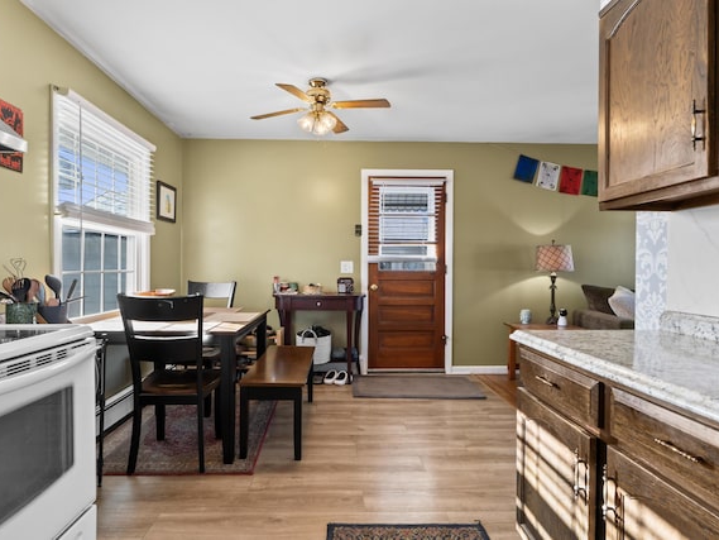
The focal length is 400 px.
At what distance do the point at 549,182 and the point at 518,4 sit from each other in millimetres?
2611

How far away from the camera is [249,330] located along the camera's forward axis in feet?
8.19

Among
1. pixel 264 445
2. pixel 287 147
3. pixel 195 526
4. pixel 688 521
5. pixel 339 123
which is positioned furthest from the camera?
pixel 287 147

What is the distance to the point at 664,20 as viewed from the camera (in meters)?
1.24

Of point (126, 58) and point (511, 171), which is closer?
point (126, 58)

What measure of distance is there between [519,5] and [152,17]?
1.98m

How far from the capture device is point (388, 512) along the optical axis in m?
1.87

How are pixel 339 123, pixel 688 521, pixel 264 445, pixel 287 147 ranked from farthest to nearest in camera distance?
pixel 287 147 > pixel 339 123 > pixel 264 445 > pixel 688 521

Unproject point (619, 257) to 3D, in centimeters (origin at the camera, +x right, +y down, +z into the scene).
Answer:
(283, -14, 446)

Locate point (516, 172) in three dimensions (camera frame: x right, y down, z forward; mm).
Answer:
(1679, -1047, 4363)

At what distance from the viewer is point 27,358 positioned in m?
0.84

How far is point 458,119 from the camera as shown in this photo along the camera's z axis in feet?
12.2

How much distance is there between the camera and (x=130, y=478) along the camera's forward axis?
2.11m

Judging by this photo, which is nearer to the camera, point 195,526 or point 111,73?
point 195,526

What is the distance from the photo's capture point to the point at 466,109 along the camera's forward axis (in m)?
3.49

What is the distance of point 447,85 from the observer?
303 centimetres

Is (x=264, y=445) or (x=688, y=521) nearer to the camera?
(x=688, y=521)

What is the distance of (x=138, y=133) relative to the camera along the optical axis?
10.6ft

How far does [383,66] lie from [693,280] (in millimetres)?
2148

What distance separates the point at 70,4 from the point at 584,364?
9.39 feet

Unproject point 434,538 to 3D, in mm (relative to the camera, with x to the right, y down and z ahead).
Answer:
(314, 1133, 1706)

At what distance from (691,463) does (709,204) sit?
103cm

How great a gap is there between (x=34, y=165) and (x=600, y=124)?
270 centimetres
